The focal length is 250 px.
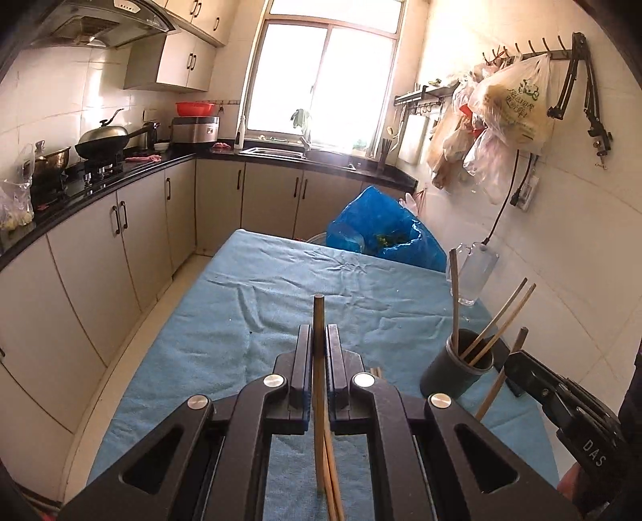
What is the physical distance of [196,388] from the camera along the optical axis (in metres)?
0.259

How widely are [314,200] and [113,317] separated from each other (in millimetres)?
1317

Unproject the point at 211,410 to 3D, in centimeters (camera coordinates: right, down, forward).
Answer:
(-3.4, 4.5, 6.2)

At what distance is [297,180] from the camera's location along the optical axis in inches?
56.84

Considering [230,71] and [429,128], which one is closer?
[429,128]

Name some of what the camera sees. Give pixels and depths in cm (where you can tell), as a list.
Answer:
- dark round holder (458,368): 26.5 cm
- blue plastic bag (381,232): 91.9 cm
- table (240,289): 44.4 cm
- wooden chopstick (318,316)

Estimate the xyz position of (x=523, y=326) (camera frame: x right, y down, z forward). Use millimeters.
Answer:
(573, 162, 501)

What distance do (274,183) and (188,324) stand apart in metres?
1.276

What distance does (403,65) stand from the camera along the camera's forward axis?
4.620ft

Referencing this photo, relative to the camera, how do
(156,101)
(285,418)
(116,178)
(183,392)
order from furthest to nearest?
(156,101) → (116,178) → (183,392) → (285,418)

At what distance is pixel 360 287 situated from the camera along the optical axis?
53.1cm

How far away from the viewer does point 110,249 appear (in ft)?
2.480

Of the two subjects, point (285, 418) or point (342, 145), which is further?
point (342, 145)

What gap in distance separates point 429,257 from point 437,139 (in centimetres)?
69.0

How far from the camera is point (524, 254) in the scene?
53.9cm

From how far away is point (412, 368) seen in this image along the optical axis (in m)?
0.364

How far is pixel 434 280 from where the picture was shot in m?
0.630

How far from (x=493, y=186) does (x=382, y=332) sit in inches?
25.07
